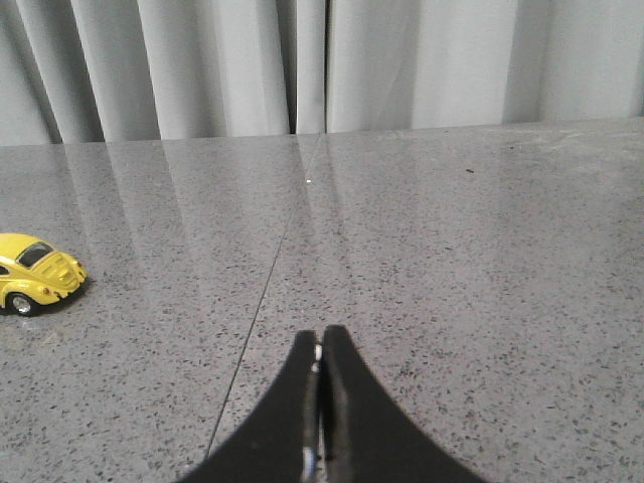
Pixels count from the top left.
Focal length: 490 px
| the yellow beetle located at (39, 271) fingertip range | 0.26 m |
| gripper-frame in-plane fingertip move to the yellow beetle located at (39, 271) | left: 0.18 m; down: 0.06 m |
